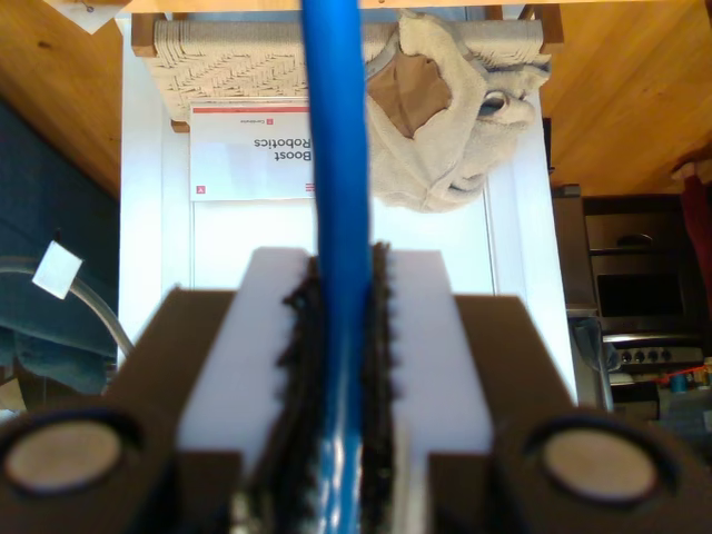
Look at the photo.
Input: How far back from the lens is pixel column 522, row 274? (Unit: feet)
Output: About 5.9 ft
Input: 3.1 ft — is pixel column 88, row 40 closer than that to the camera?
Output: No
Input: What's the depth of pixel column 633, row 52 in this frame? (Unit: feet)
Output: About 7.7 ft
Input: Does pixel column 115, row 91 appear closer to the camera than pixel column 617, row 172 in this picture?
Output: Yes
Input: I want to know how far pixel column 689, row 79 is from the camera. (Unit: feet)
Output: About 8.4 ft
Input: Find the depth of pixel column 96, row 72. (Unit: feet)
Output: About 7.3 ft
